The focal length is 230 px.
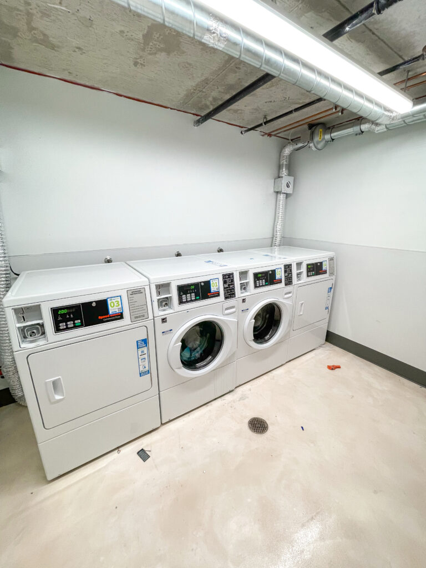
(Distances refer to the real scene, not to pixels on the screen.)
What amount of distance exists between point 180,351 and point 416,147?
8.90 feet

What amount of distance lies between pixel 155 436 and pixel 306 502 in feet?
3.43

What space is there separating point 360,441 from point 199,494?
1.22 m

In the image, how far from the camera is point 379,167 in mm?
2266

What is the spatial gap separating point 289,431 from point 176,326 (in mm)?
1193

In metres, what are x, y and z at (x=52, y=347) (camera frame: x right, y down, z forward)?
(-0.85, 0.34, 1.21)

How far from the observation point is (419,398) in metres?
2.06

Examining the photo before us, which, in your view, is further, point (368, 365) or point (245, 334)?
point (368, 365)

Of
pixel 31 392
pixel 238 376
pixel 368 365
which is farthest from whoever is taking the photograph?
pixel 368 365

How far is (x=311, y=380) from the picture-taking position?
2273 mm

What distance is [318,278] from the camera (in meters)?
2.47

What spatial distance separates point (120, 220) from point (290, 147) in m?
2.19

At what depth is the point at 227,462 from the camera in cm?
151

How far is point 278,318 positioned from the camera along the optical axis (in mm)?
2299

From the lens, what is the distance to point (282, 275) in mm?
2105

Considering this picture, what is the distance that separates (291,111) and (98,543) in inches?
133

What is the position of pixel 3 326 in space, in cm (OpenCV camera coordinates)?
(-144, 30, 156)

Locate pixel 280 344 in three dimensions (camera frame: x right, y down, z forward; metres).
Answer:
(0.70, 0.63, 2.36)

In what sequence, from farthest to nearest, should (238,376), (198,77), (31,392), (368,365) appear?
(368,365)
(238,376)
(198,77)
(31,392)

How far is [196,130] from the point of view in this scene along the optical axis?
2.27 metres

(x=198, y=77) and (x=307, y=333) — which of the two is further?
(x=307, y=333)

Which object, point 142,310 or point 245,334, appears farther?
point 245,334

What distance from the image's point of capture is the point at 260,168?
9.26ft
